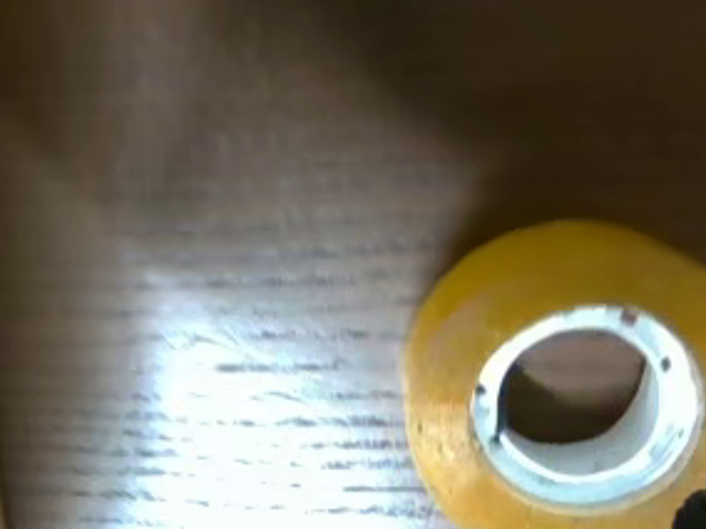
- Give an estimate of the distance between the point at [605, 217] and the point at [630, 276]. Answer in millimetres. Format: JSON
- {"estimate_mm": 18}
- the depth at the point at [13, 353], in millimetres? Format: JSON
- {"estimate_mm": 148}
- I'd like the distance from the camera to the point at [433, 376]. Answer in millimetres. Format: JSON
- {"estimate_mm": 129}
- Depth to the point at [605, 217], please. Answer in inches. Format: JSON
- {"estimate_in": 5.5}
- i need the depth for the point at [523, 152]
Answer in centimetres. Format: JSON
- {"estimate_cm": 13.7}
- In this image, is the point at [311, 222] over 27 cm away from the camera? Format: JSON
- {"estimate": false}
